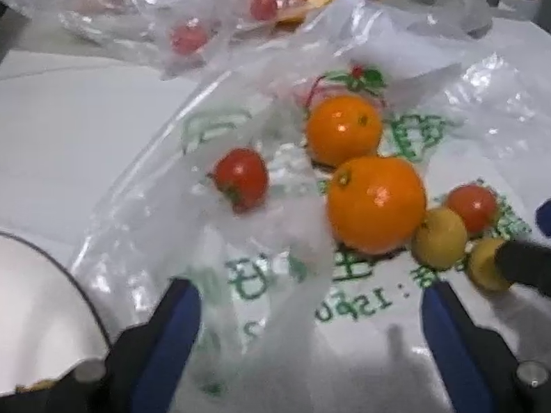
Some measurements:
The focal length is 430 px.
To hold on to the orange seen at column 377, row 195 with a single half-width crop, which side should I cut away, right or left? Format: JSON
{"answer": "left"}

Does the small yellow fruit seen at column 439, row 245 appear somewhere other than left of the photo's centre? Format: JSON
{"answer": "yes"}

